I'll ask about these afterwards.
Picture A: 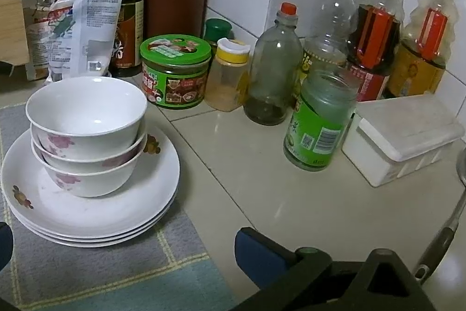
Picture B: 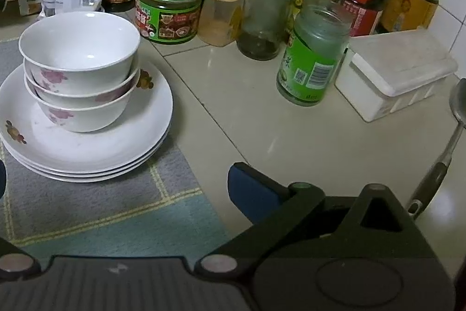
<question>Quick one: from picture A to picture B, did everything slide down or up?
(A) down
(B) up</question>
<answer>(B)</answer>
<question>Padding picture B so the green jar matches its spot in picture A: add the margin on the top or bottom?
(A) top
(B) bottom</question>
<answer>(A)</answer>
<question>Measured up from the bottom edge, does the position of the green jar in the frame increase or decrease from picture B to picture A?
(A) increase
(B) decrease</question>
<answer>(B)</answer>
